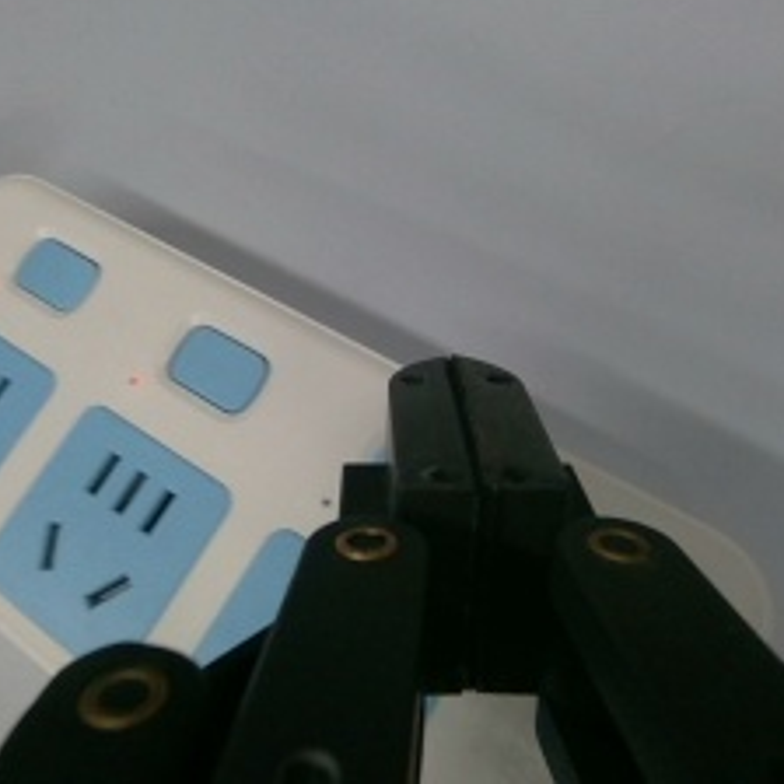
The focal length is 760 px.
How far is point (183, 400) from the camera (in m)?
0.129
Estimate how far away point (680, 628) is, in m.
0.060
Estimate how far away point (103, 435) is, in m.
0.130
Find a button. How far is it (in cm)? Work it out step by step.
Location: (57, 271)
Edges: (41, 300), (73, 250)
Apparent size = sqrt((73 - 41)**2 + (300 - 250)**2) = 59 px
Real size ~ 1.1 cm
Depth = focal length * real size / apparent size = 760 * 1.1 / 59 = 14.2 cm
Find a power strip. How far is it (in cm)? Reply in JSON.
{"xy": [89, 421], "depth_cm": 13.2}
